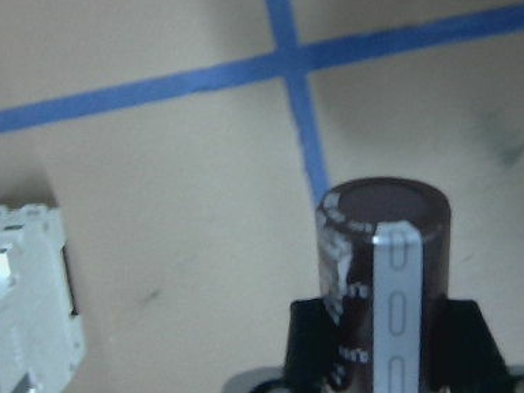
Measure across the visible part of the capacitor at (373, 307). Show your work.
True size ≈ 2.6 cm
Edges: (326, 307), (442, 307)
Size in the image = 442 − 326 = 116 px
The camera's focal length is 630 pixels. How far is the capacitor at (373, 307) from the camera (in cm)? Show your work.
Depth = focal length × true size ÷ size in the image = 630 × 2.6 ÷ 116 = 14.1 cm
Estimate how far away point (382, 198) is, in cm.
14.7
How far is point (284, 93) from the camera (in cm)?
25.8
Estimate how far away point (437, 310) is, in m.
0.14
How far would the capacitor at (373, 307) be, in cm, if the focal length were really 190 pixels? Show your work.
Depth = focal length × true size ÷ size in the image = 190 × 2.6 ÷ 116 = 4.3 cm
